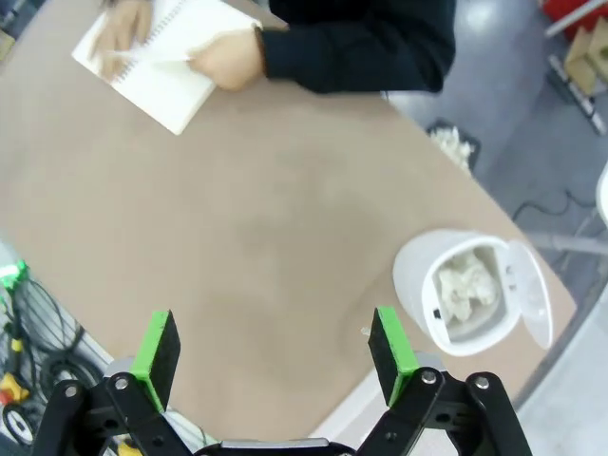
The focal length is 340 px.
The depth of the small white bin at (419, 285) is 37.1 centimetres.
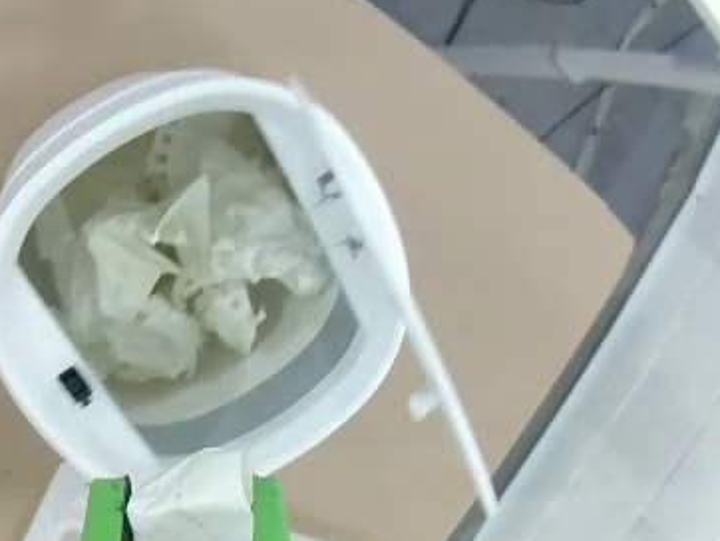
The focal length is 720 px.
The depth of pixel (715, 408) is 134.7 centimetres.
